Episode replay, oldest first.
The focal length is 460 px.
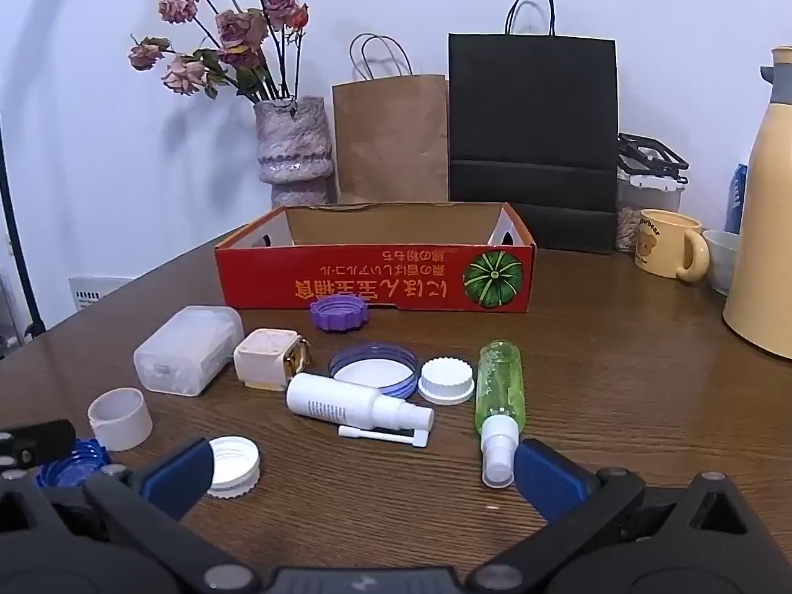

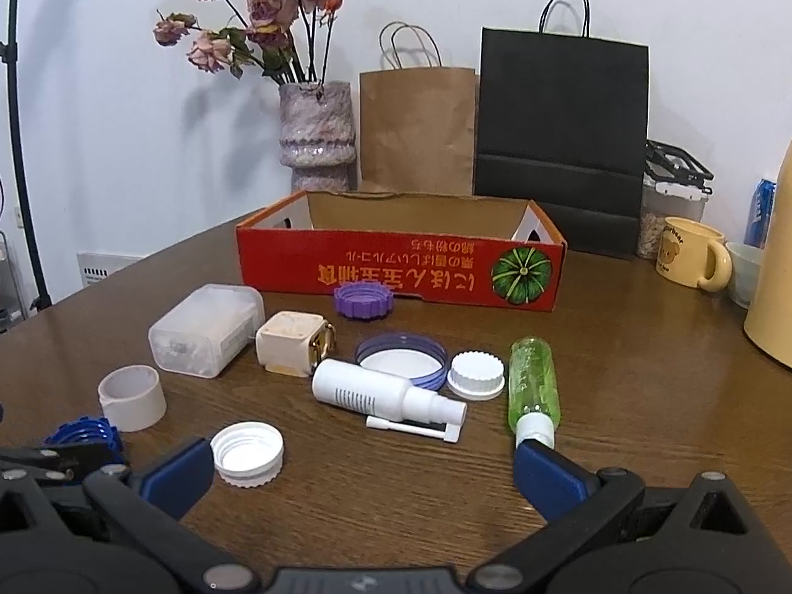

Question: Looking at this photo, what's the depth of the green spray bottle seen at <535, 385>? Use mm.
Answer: About 270mm.

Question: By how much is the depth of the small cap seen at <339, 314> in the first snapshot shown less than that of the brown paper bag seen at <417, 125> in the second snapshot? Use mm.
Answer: 273mm.

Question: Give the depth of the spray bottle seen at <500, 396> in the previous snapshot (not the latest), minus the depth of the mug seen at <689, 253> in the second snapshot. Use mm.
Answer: -222mm.

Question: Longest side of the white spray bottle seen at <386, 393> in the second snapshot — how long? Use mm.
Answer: About 97mm.

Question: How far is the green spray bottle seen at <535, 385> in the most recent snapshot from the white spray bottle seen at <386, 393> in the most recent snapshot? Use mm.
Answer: About 92mm.

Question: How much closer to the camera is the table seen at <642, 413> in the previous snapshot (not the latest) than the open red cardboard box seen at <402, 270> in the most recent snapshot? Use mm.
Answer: 154mm.

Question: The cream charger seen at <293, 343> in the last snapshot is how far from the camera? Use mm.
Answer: About 324mm.

